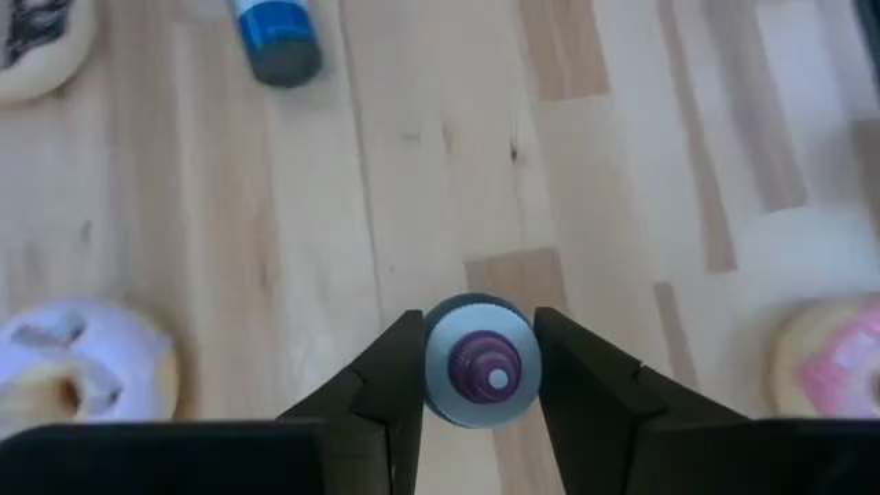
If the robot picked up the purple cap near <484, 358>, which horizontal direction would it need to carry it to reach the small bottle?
Left.
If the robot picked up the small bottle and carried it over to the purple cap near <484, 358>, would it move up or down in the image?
Down.
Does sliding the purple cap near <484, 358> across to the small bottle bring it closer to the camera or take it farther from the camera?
Farther.
